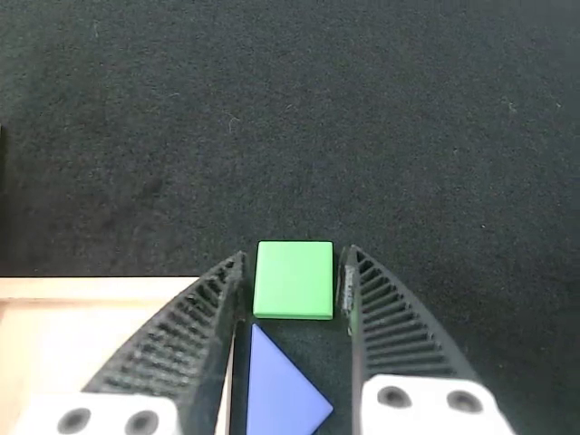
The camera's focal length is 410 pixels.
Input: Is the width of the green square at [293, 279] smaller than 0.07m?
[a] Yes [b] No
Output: [a]
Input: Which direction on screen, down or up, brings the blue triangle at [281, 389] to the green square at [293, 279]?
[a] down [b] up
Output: [b]
